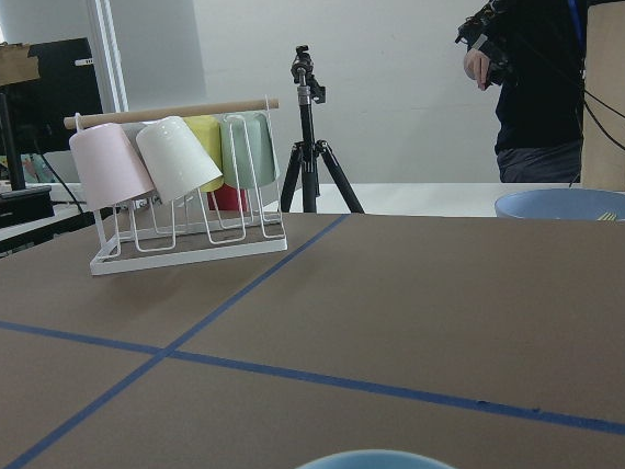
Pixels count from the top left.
Comparing the spot at <366, 41> and the spot at <135, 465>, the smaller distance from the camera belongs to the spot at <135, 465>.
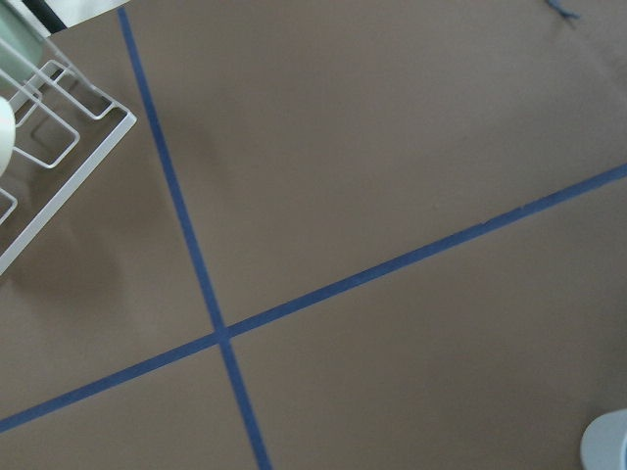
Comparing the spot at <518, 236> and the spot at <295, 79>, the smaller distance from the camera belongs to the spot at <518, 236>.
